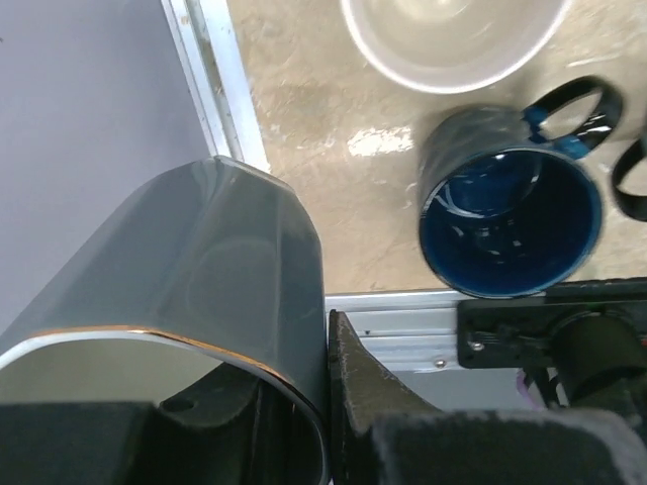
[INFO] the point at column 446, row 32 vs the point at column 238, row 102 closest: point at column 446, row 32
[INFO] the point at column 234, row 47 vs the point at column 91, row 306 closest: point at column 91, row 306
[INFO] the point at column 149, row 265 vs the point at column 608, row 106 closest: point at column 149, row 265
[INFO] the point at column 409, row 452 z-depth (cm): 3.1
